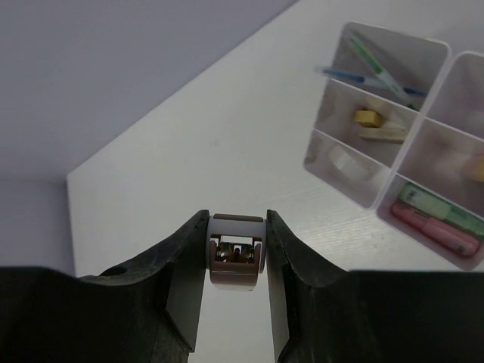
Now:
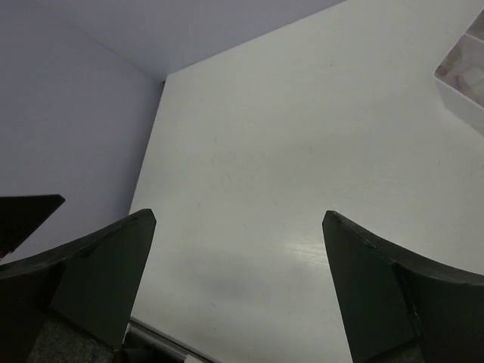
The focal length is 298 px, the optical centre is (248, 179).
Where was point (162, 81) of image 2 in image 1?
[64, 181]
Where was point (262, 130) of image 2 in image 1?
[176, 226]
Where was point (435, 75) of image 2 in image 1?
[305, 168]
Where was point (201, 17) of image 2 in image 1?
[67, 125]
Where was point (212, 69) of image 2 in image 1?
[106, 162]
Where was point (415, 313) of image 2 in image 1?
on the gripper
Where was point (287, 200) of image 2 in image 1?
[224, 301]
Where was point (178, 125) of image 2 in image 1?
[95, 232]
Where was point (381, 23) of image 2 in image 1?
[245, 91]
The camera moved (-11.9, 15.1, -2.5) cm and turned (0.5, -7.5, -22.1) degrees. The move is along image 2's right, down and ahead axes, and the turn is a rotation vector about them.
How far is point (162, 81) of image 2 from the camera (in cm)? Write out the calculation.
In image 1: (64, 181)
Lens distortion: small
With the camera's turn undone = (64, 181) rotated by (-0.5, 7.5, 22.1) degrees = (125, 126)
Disparity in y = 126 - 81 = 45 px
Pixels from centre = 126 - 179 = -53 px
Depth = (focal length * move down - pixels from centre * move ahead) / disparity = (298 * 15.1 - (-53) * (-2.5)) / 45 = (4499.8 - 132.5) / 45 = 4367.3 / 45 = 97.1 cm
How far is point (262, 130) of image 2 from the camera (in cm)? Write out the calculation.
In image 1: (176, 226)
Lens distortion: small
With the camera's turn undone = (176, 226) rotated by (-0.5, 7.5, 22.1) degrees = (203, 205)
Disparity in y = 205 - 130 = 75 px
Pixels from centre = 205 - 179 = 26 px
Depth = (focal length * move down - pixels from centre * move ahead) / disparity = (298 * 15.1 - 26 * (-2.5)) / 75 = (4499.8 - (-65)) / 75 = 4564.8 / 75 = 60.9 cm
